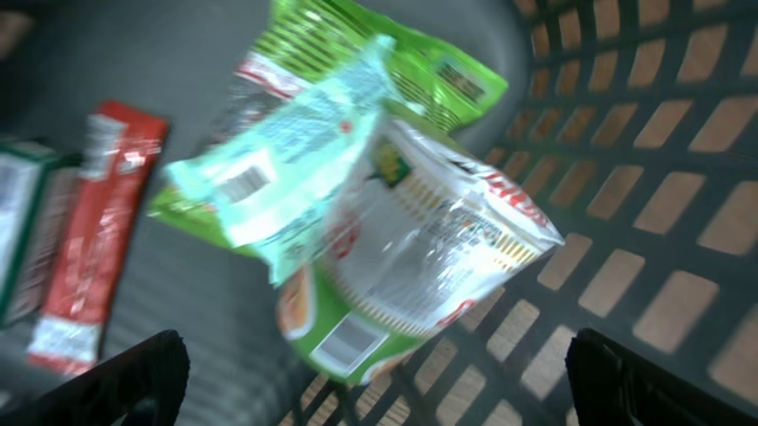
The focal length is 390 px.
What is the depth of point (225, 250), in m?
0.238
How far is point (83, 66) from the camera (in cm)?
20.0
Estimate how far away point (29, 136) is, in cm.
20.0
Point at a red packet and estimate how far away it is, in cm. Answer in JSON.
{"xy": [124, 130], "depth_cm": 21.0}
